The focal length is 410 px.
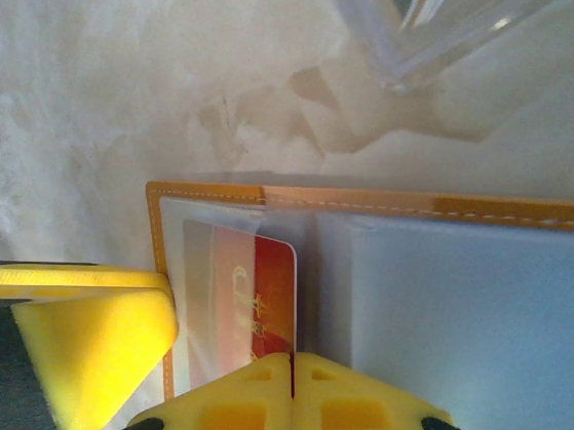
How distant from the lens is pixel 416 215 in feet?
0.26

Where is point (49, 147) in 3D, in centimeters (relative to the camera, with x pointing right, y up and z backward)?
(-11.6, 3.3, -19.7)

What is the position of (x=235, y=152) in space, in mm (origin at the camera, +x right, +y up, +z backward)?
(-14, 18, -114)

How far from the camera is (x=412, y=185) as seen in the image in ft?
0.27

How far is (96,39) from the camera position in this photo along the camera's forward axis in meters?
0.15

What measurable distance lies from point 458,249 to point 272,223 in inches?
1.85

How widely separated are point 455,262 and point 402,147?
2.5cm

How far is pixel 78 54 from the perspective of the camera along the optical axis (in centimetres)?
16.2

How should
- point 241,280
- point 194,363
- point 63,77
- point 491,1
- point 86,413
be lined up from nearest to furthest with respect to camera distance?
1. point 491,1
2. point 86,413
3. point 241,280
4. point 194,363
5. point 63,77

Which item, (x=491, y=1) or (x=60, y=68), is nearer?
(x=491, y=1)

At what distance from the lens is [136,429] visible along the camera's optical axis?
0.197 feet

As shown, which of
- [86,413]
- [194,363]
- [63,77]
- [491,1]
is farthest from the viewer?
[63,77]

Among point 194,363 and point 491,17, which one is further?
point 194,363

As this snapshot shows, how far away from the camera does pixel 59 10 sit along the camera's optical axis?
0.17 metres

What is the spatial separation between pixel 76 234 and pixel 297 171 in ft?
0.47

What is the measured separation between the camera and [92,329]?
0.09 meters

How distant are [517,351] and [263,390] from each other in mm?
45

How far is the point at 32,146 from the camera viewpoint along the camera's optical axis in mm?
211

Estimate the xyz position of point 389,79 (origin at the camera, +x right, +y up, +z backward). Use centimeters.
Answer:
(2.1, 2.7, -8.2)

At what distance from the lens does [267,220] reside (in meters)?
0.10

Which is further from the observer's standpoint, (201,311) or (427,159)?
(201,311)

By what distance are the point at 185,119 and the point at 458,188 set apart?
0.277 feet
